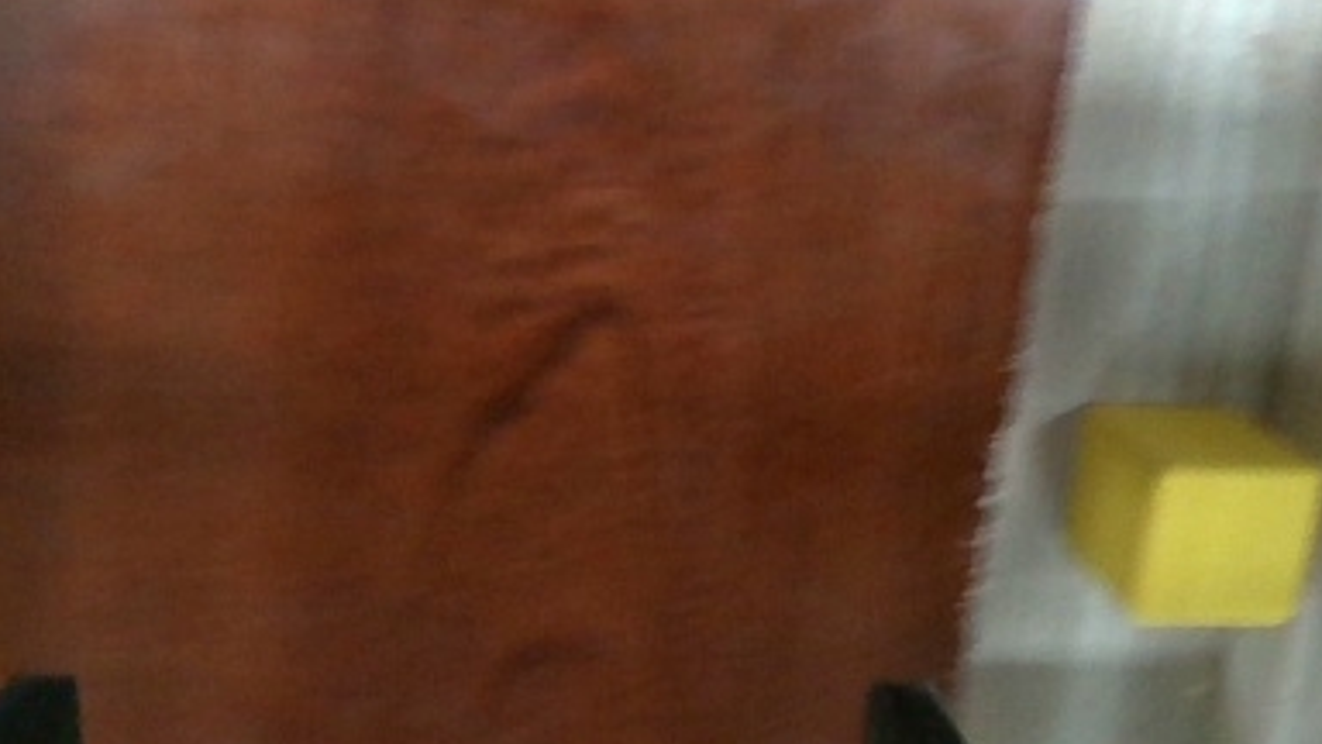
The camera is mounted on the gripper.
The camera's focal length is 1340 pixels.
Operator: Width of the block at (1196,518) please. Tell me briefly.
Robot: Something like 7.2cm.
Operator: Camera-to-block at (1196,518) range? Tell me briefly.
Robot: About 37.3cm from the camera.
